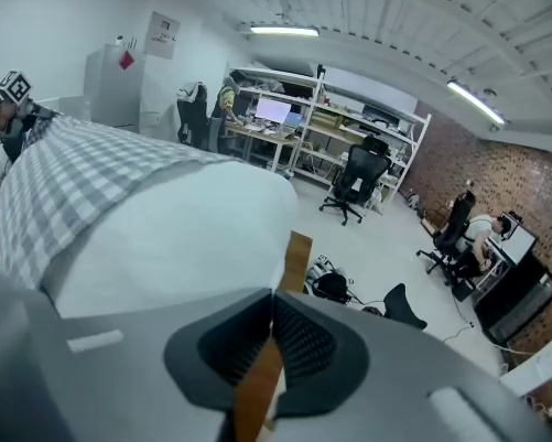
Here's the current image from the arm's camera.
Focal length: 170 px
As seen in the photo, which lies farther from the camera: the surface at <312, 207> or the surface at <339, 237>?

the surface at <312, 207>

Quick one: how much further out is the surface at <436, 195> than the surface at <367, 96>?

0.70 metres

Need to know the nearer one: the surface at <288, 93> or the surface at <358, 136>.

the surface at <358, 136>

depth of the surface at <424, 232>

2.41 metres

